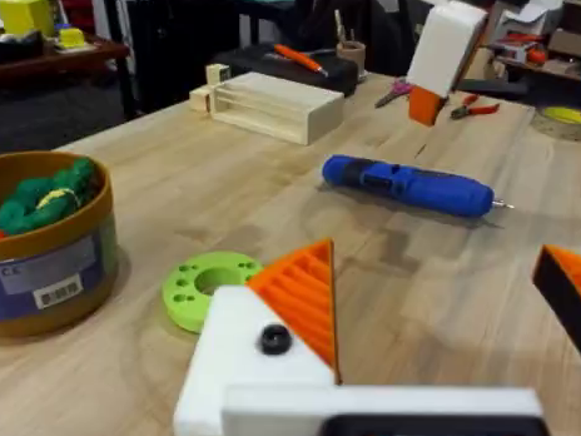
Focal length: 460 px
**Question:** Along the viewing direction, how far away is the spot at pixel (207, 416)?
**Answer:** 12.0cm

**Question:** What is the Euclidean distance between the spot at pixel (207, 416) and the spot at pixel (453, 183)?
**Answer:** 44.4cm

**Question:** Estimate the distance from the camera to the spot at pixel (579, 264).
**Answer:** 16.7cm

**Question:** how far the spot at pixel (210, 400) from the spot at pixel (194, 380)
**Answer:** 0.9cm

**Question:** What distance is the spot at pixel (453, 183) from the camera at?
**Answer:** 50.3cm

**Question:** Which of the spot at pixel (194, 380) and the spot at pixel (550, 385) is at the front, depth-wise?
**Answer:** The spot at pixel (194, 380)

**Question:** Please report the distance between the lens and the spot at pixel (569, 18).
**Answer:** 189.9cm

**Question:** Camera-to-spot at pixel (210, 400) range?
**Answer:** 11.9cm

